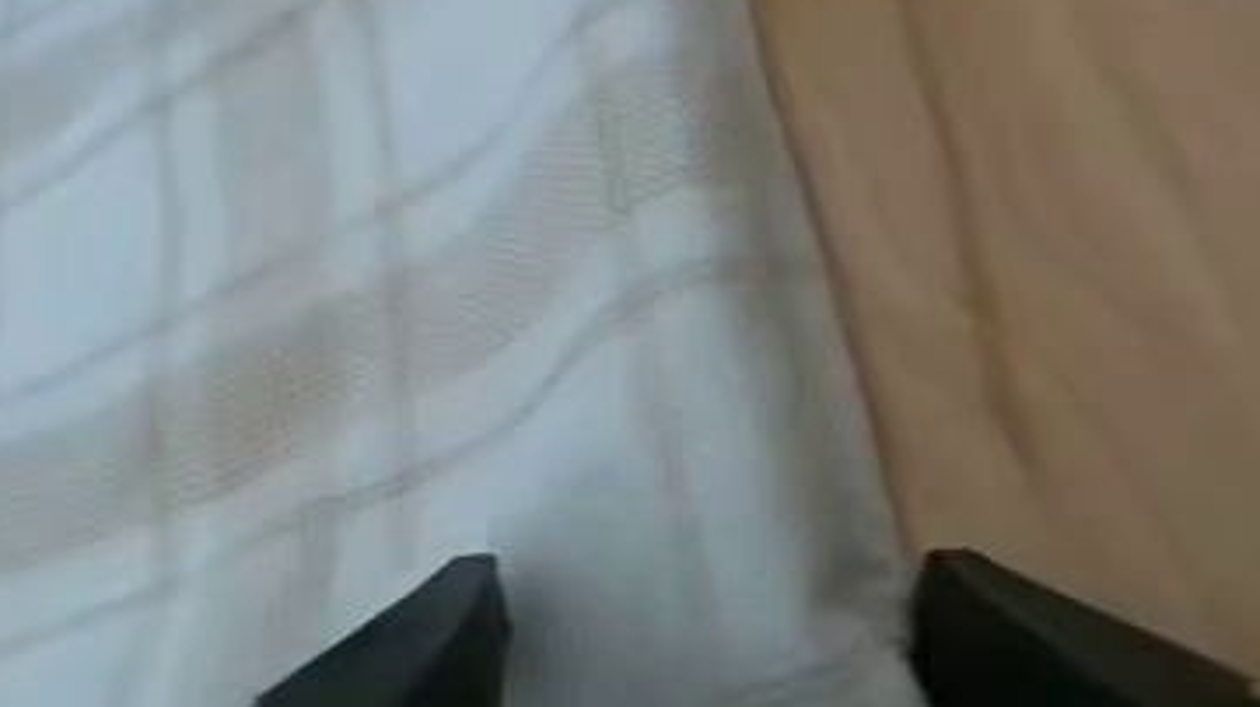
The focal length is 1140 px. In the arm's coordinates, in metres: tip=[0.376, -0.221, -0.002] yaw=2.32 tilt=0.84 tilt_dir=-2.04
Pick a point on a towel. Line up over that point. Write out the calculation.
Towel: pixel (159, 253)
Spot straight below the gripper: (713, 626)
Offset right in the picture ≈ -0.081 m
Offset up in the picture ≈ 0.063 m
Picture right, in the arm's axes = (cos(yaw), sin(yaw)) = (cos(2.32), sin(2.32)) = (-0.681, 0.732)
Picture up, in the arm's axes = (-sin(yaw), cos(yaw)) = (-0.732, -0.681)
Move = offset right × picture right + offset up × picture up = -0.081 × (-0.681, 0.732) + 0.063 × (-0.732, -0.681) = (0.009, -0.102) m
New position = tip + move = (0.376, -0.221) + (0.009, -0.102) = (0.385, -0.323) m
Length of the move = √(0.009² + (-0.102)²) = 0.102 m
Lined up to begin with (within 0.02 m)? 0.102 ≥ 0.02, so no
